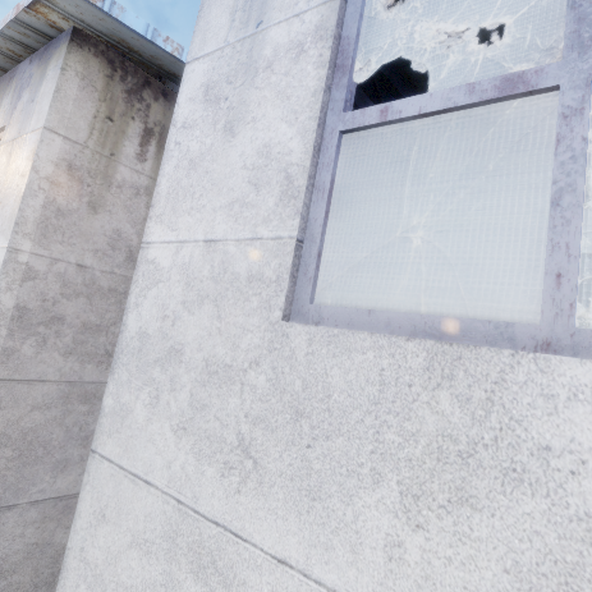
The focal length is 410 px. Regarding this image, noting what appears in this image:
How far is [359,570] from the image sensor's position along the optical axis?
1480 millimetres

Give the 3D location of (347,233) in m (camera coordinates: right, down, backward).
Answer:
(0.58, -0.69, -4.45)

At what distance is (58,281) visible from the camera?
502 cm

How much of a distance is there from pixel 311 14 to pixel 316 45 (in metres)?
0.24

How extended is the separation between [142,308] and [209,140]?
116 cm

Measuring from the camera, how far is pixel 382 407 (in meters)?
1.54

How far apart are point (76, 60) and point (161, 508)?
5.07m

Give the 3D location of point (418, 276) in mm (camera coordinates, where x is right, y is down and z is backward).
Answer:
(1850, -290, -5934)

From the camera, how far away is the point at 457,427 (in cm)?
135

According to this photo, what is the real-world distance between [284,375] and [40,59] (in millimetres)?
5820

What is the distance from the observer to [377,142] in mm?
4830

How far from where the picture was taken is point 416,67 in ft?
15.2

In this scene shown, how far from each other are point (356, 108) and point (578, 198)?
333 centimetres

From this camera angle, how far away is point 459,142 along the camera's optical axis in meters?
6.39

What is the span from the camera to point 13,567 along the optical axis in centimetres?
491

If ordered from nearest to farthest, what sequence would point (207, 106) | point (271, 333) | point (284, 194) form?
1. point (271, 333)
2. point (284, 194)
3. point (207, 106)

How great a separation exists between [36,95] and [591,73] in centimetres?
590

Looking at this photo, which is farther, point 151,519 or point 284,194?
point 151,519

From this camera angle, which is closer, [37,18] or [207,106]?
[207,106]

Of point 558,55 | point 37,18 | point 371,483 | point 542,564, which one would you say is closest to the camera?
point 542,564

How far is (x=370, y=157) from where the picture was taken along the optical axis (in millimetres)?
4720

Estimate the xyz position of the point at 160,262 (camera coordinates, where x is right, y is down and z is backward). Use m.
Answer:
(-0.85, -0.22, -2.73)

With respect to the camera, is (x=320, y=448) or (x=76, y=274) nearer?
(x=320, y=448)
